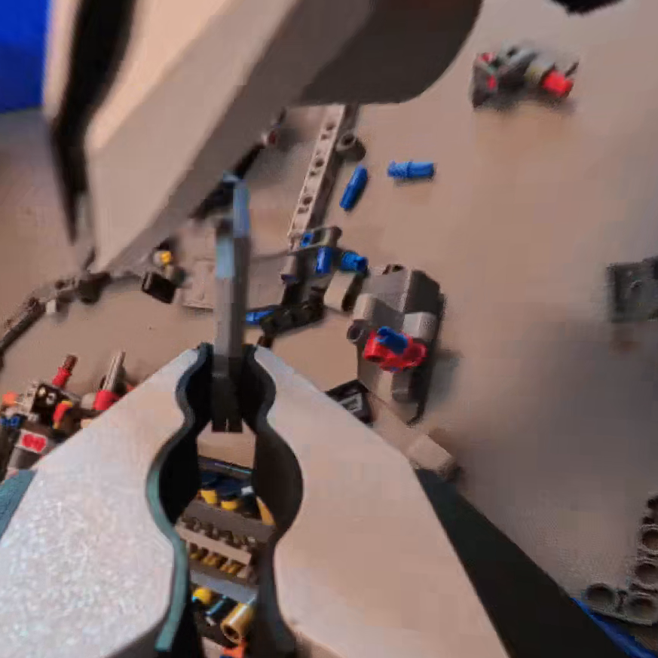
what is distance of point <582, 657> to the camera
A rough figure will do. The depth is 7 cm.
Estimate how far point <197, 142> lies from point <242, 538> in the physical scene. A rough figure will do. The distance is about 13 cm.
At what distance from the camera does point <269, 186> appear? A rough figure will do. I'd say 27 cm.
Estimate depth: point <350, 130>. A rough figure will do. 26 cm or so.
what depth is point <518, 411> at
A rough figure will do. Estimated at 18 cm.
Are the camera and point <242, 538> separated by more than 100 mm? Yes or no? yes
